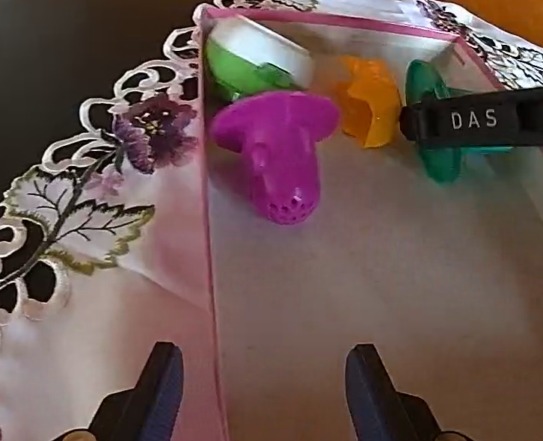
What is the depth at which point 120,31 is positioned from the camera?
30.7 centimetres

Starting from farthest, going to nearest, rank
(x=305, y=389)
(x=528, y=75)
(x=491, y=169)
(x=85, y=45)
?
(x=528, y=75) → (x=85, y=45) → (x=491, y=169) → (x=305, y=389)

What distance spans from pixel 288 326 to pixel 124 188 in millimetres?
101

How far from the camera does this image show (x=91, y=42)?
11.54 inches

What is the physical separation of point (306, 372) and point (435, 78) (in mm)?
167

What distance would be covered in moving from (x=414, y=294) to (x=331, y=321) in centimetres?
4.0

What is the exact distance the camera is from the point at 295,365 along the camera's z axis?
15.9 centimetres

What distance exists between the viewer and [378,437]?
0.261ft

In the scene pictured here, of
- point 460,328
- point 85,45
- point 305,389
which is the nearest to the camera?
point 305,389

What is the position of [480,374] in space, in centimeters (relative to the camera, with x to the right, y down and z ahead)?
(8.5, 6.2, 16.5)

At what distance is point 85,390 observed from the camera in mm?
144

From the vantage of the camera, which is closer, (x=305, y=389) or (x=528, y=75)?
(x=305, y=389)

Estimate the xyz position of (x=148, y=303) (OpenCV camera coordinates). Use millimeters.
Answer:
(-47, 31, 169)

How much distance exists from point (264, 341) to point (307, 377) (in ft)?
0.07

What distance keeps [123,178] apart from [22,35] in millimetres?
193

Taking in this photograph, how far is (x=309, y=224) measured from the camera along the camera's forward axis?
201mm

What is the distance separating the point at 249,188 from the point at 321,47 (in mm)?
152

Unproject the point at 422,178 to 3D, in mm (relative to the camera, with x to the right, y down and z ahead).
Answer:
(79, -22, 231)

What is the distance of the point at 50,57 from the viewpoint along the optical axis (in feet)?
0.91

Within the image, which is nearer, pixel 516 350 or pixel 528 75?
pixel 516 350

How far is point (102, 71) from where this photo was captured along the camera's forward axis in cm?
27.1

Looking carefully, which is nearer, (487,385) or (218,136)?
(487,385)

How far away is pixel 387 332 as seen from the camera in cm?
17.2
